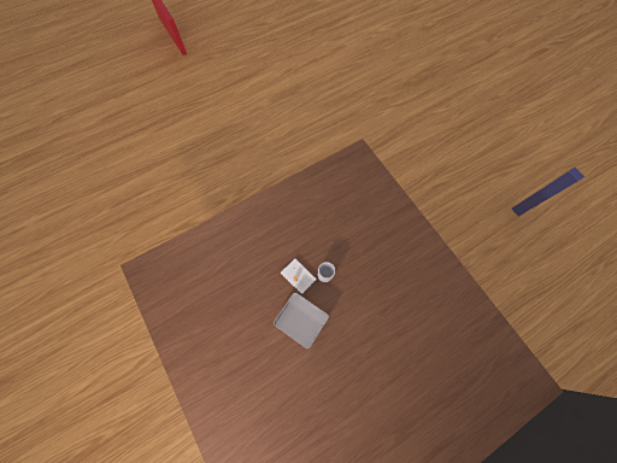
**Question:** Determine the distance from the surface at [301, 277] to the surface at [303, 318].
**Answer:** roughly 5.4 inches

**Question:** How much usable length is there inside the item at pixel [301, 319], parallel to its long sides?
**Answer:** roughly 5.3 inches

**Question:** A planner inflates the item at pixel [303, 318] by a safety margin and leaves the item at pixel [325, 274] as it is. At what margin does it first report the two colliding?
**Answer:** roughly 3.5 inches

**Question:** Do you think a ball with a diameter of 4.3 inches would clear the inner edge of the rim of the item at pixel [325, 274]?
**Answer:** no

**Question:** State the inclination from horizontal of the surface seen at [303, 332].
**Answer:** roughly 0°

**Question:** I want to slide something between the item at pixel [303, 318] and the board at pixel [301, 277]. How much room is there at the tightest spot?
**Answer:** roughly 0.6 inches

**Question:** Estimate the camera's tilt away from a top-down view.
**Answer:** roughly 20°

